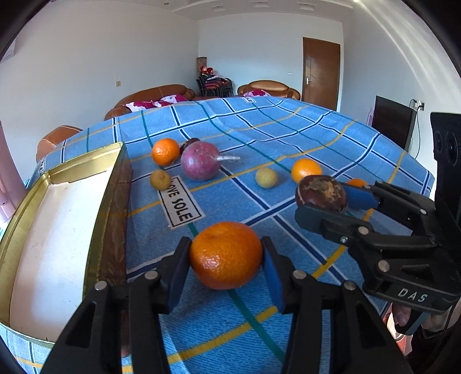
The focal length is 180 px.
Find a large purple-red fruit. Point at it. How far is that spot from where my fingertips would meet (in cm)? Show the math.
Where the fingertips would meet: at (225, 242), depth ≈ 13.1 cm
Large purple-red fruit: at (200, 165), depth ≈ 20.3 cm
Forward = object depth - fingertip depth = 20.3 - 13.1 = 7.2 cm
Right of the fingertips ≈ -2.8 cm
Down from the fingertips ≈ -7.1 cm
Distance = √(forward² + right² + down²) = √(7.2² + (-2.8)² + (-7.1)²) = 10.5 cm
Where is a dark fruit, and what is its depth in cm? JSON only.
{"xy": [322, 191], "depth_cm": 11.4}
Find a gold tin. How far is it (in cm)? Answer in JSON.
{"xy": [106, 264], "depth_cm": 9.7}
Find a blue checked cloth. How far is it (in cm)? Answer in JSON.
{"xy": [215, 331], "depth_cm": 9.1}
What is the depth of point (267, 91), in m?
3.16
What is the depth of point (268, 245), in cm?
10.5
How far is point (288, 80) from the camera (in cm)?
321.9
